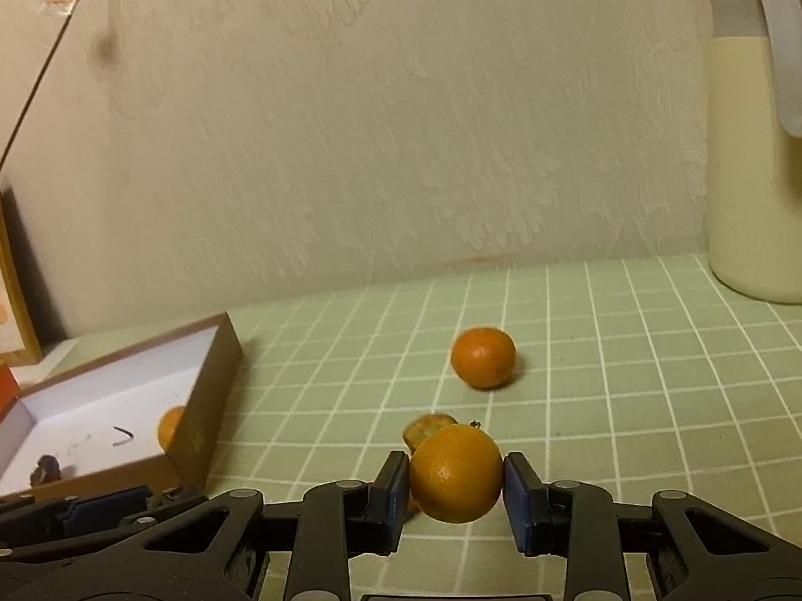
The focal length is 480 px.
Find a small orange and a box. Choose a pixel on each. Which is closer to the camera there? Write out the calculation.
Small orange: pixel (484, 351), depth ≈ 30.9 cm
Box: pixel (97, 415), depth ≈ 40.0 cm
Comparison: 30.9 < 40.0
Closer: small orange
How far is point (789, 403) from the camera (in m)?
0.25
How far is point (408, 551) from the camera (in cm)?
22.5
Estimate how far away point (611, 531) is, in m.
0.08
